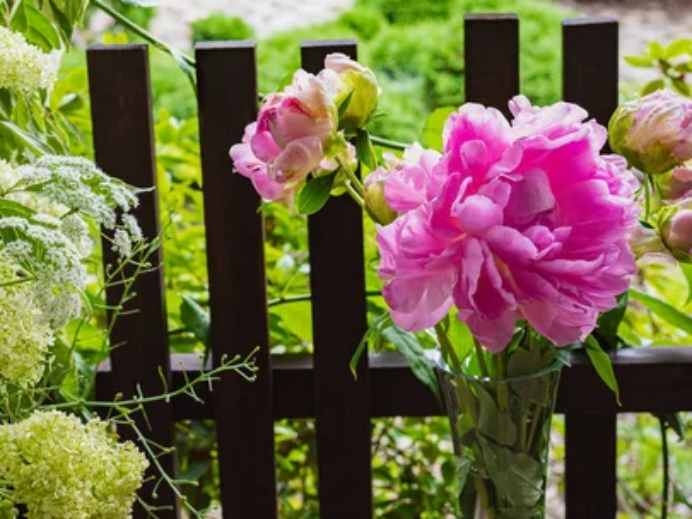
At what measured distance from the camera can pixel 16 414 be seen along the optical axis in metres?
1.06

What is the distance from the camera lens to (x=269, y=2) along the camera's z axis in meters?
6.29

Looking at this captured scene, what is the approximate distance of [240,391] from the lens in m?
1.40

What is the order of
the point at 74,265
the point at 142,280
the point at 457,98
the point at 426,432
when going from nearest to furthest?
1. the point at 74,265
2. the point at 142,280
3. the point at 426,432
4. the point at 457,98

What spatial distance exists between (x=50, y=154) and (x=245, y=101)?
262 millimetres

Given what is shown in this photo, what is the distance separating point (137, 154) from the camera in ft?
4.40

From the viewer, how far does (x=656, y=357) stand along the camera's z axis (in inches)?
55.1

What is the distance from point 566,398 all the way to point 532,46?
2.87 meters

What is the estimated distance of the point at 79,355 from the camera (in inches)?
53.3

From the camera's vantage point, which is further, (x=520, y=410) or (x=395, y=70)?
(x=395, y=70)

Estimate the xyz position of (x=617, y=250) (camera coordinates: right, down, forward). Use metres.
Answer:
(0.16, -0.01, 0.90)

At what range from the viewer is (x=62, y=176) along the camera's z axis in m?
0.97

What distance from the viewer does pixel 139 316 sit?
1382mm

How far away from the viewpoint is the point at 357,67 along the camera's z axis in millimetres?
976

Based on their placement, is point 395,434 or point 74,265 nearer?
point 74,265

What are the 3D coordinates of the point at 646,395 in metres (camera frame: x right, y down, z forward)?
(0.28, 0.13, 1.40)

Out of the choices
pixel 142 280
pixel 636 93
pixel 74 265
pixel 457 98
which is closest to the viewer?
pixel 74 265

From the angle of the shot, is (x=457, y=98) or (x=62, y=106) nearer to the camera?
(x=62, y=106)

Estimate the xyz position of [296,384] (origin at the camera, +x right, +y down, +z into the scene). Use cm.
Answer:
(-5, 12, 141)

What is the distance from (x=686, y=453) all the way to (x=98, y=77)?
178cm

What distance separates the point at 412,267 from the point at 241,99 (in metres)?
0.46

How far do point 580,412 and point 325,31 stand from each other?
2.77 meters

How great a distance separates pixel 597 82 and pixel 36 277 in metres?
0.60
